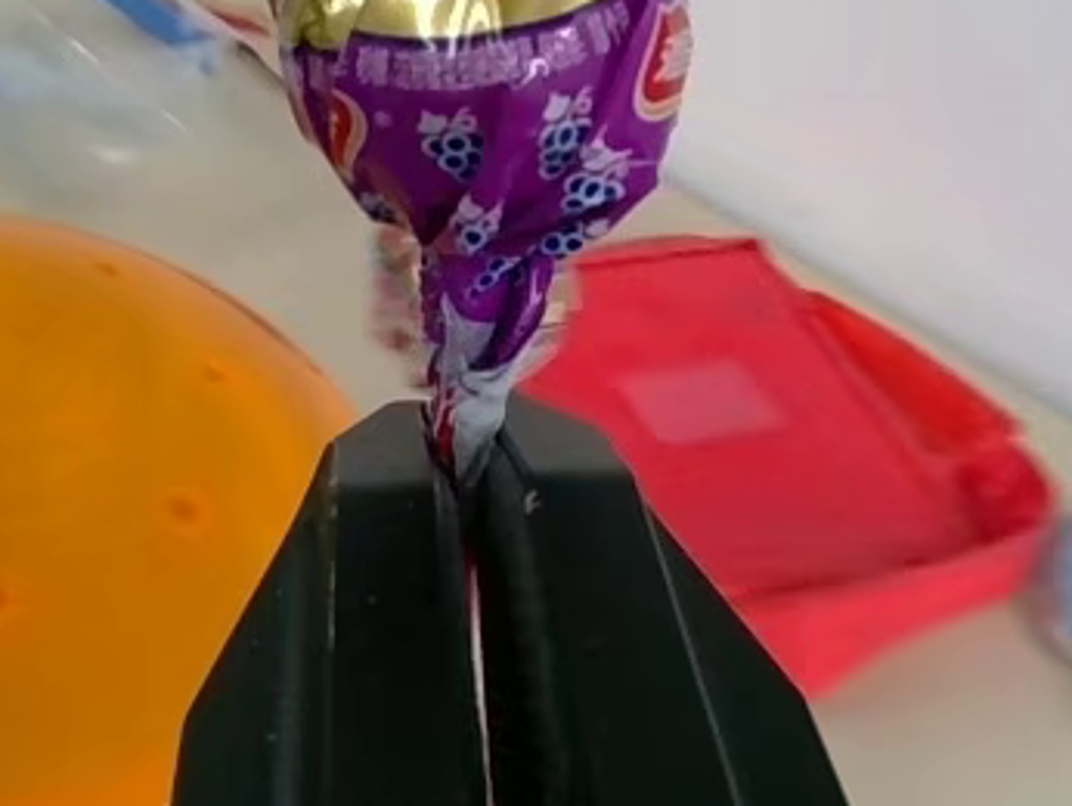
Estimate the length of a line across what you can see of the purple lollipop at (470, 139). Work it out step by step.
Actual size ≈ 2.6 cm
Endpoints: (347, 190), (691, 49)
Size in the image = sqrt((691 - 347)^2 + (190 - 49)^2) = 372 px
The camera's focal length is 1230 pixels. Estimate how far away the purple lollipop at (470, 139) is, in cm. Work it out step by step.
Depth = focal length * actual size / size in the image = 1230 * 2.6 / 372 = 8.6 cm
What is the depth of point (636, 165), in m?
0.084
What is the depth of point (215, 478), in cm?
19.4
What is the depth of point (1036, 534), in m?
0.483
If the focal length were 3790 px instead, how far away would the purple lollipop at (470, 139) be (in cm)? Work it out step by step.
Depth = focal length * actual size / size in the image = 3790 * 2.6 / 372 = 26.5 cm
